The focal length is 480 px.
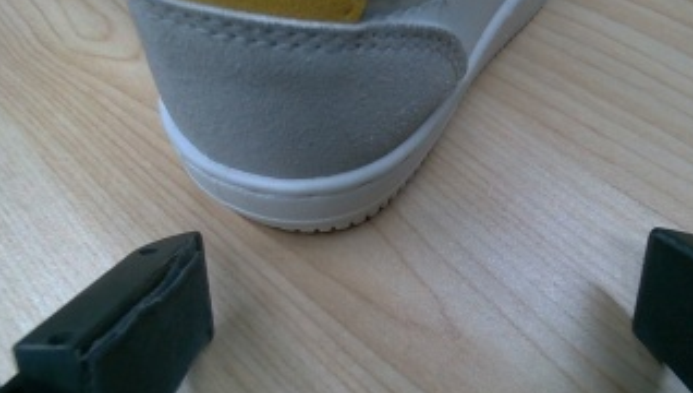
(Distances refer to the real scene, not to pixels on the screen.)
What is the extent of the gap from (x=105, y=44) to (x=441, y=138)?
0.101m

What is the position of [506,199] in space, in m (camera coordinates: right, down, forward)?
(0.039, 0.001, 0.112)

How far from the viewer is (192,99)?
0.273 ft

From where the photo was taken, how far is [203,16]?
6.9cm

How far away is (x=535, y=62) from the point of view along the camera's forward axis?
13.3 centimetres

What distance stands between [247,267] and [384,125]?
0.150 ft

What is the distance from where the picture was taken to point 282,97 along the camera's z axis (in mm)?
77

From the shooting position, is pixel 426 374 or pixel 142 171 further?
pixel 142 171

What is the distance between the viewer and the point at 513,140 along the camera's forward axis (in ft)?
0.394

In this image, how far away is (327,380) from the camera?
94mm

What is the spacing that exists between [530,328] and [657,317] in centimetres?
2.6

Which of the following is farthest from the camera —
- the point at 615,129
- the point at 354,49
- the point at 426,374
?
the point at 615,129

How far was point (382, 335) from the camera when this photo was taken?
0.321ft

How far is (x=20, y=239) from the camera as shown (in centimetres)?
11.4

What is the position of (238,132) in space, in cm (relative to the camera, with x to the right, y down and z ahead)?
(-1.9, -1.1, 8.4)

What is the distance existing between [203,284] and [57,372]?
3.0 cm

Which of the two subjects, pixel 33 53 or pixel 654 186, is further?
pixel 33 53

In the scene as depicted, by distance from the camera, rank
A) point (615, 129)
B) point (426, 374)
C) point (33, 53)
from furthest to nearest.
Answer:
point (33, 53), point (615, 129), point (426, 374)

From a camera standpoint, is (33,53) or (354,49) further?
(33,53)

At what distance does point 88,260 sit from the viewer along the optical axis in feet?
0.361

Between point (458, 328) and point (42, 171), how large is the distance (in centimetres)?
10.8

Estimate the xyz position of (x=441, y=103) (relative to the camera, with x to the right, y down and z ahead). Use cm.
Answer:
(2.0, -1.9, 9.7)

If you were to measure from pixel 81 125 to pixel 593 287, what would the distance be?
13.3 centimetres
